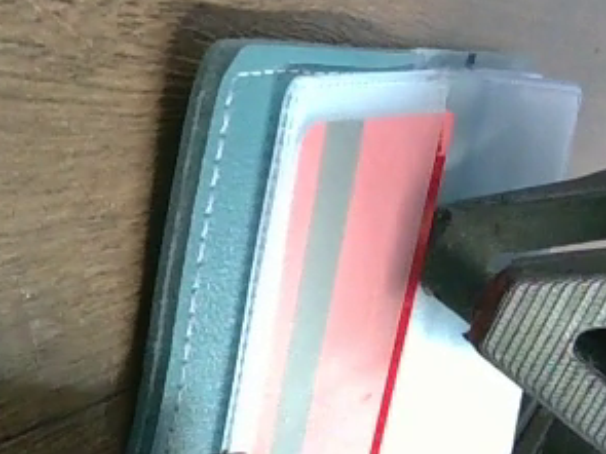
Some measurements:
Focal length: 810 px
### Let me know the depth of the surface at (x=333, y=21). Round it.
Around 12 centimetres.

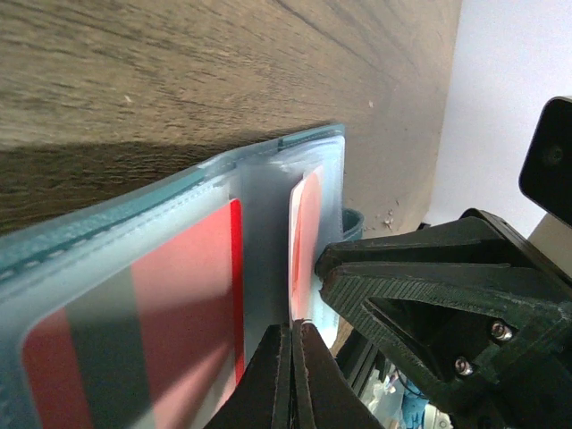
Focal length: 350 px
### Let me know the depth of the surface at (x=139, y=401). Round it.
Around 7 centimetres.

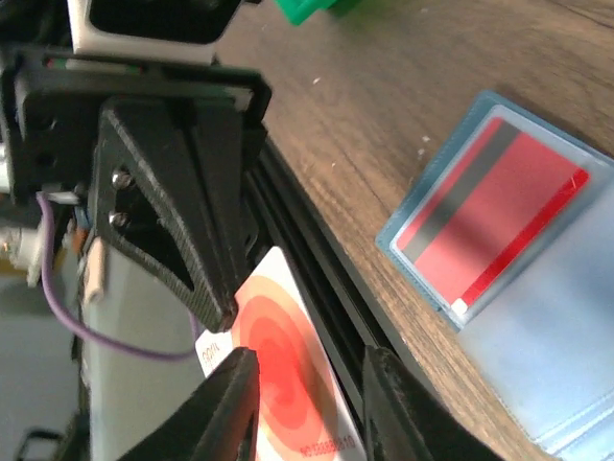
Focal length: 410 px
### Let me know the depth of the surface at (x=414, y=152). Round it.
Around 25 centimetres.

